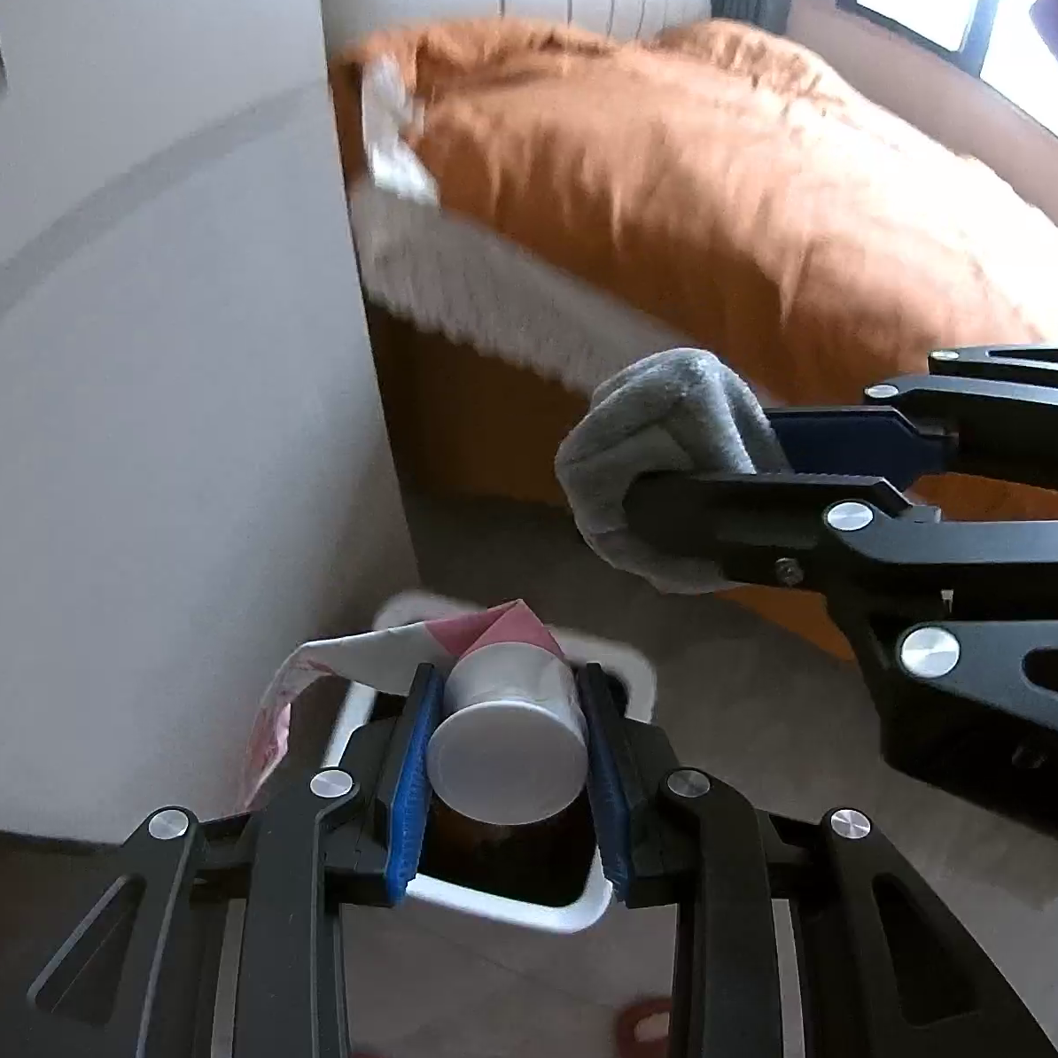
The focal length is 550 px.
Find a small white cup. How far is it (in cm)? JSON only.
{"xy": [509, 745], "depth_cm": 9.0}
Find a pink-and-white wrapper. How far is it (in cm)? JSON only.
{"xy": [385, 657], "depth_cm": 13.3}
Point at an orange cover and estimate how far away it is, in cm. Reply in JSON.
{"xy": [705, 174], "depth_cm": 32.1}
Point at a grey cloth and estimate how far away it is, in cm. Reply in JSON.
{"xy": [676, 409], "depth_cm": 7.9}
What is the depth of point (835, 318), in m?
0.281
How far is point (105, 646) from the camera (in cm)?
18.7
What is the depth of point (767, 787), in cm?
53.5
